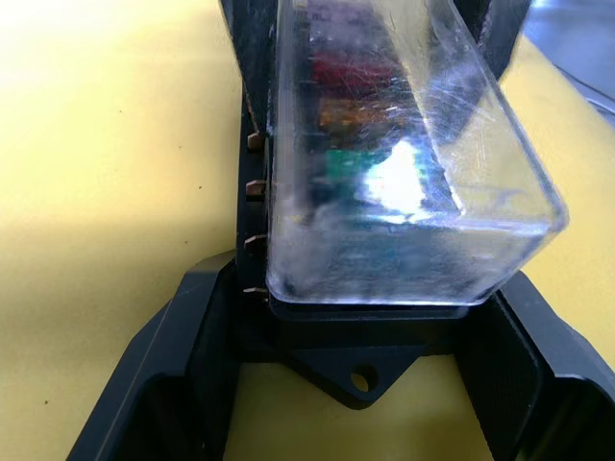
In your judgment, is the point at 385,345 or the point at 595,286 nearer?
the point at 385,345

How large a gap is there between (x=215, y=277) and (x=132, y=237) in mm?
43

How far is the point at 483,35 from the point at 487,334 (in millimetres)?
62

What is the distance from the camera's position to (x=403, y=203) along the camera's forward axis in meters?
0.06

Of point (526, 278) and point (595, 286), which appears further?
point (595, 286)

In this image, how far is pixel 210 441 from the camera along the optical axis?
6.5 centimetres

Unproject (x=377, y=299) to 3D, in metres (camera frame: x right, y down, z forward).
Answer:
(0.013, 0.013, 0.069)

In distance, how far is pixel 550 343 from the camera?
2.42 inches

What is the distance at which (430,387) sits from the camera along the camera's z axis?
0.09 metres

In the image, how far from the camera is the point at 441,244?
0.06 m

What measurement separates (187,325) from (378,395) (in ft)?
0.13

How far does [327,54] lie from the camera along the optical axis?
7.5 centimetres

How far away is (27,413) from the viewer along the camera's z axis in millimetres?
77

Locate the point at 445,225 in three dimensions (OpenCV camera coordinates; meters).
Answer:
(0.023, 0.000, 0.062)

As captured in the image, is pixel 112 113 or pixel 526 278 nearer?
pixel 526 278

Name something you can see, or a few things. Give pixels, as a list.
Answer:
- transparent plastic cover [384,163]

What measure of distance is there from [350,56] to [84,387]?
0.292 feet

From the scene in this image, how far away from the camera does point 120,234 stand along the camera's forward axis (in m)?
0.10
